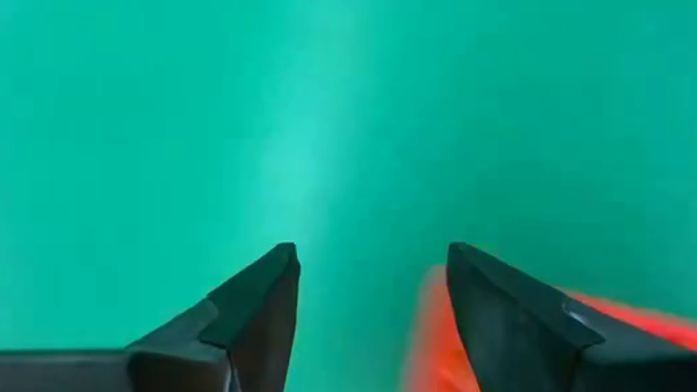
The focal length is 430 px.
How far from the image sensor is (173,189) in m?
0.21

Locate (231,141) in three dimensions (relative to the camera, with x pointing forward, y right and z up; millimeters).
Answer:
(212, -59, 27)

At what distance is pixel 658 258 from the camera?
0.645ft

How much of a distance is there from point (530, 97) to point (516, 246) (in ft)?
0.23

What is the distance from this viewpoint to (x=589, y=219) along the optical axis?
0.20 m

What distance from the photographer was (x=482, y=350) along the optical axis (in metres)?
0.09

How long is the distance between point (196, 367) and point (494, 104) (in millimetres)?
190

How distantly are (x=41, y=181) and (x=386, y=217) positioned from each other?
181 millimetres

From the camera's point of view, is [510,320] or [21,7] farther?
[21,7]

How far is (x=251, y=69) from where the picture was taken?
21.4 centimetres

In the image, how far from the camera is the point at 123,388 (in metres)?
0.04

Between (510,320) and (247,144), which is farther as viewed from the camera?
(247,144)

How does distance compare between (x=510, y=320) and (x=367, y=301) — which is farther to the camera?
(x=367, y=301)

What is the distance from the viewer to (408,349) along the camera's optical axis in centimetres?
20.1

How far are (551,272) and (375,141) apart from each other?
0.331ft

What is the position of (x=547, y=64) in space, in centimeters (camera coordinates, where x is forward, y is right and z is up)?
(20.5, 9.4, 6.3)

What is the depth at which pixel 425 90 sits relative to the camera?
20.8cm

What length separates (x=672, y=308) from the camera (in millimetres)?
195

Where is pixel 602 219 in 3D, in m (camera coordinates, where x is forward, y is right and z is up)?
(0.199, 0.116, -0.011)

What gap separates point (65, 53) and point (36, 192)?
2.98 inches

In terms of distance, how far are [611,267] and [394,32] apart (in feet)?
0.49
